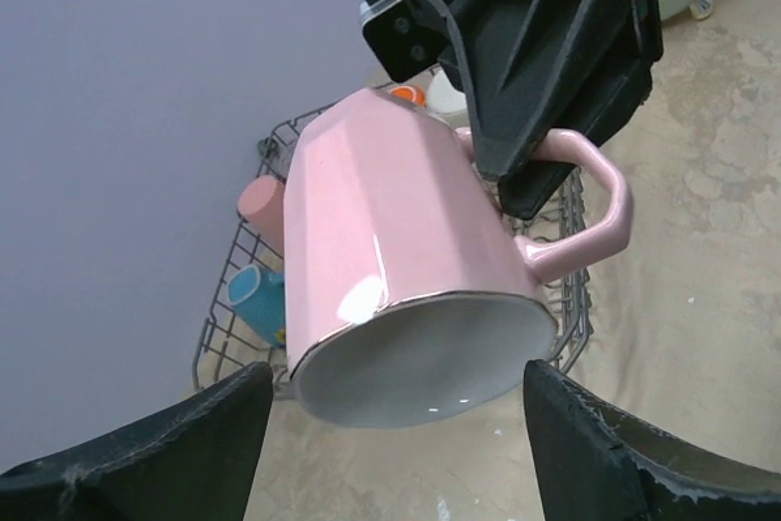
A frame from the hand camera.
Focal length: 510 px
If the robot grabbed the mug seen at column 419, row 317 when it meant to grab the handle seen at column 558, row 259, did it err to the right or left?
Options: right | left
left
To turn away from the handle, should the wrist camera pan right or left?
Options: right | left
left
